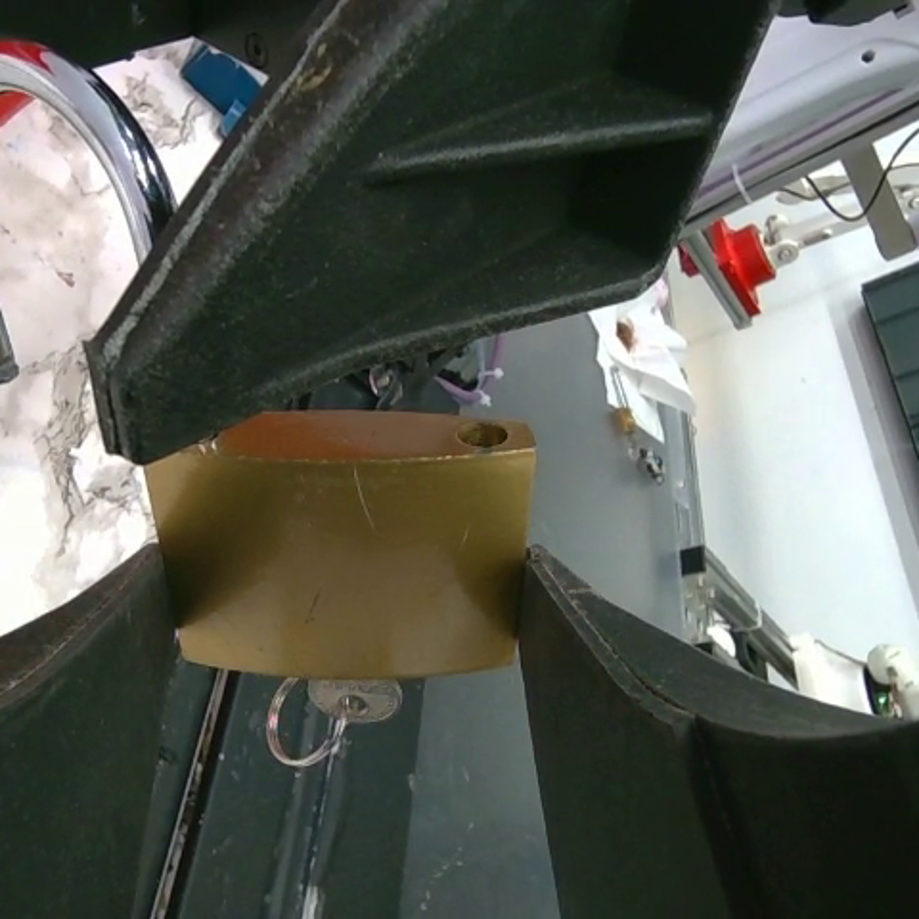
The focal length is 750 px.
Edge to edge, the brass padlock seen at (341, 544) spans sixty-four millimetres.
